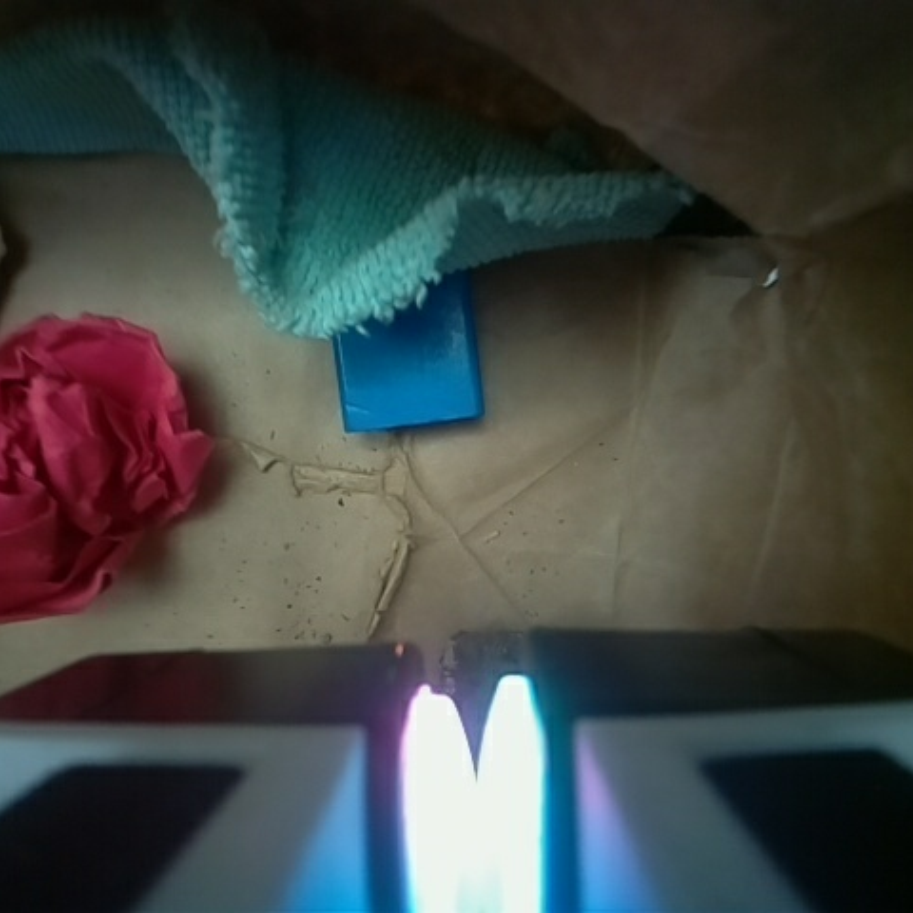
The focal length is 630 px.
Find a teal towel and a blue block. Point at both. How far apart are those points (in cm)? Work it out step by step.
Teal towel: at (345, 191), depth ≈ 11.6 cm
Blue block: at (415, 362), depth ≈ 13.3 cm
Difference across the image ≈ 3.2 cm
Depth difference = 13.3 - 11.6 = 1.7 cm
Straight-line distance = √(difference across the image² + depth difference²) = √(3.2² + 1.7²) = 3.6 cm
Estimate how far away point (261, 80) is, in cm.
9.8
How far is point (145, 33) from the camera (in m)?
0.093
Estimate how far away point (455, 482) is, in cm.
15.4
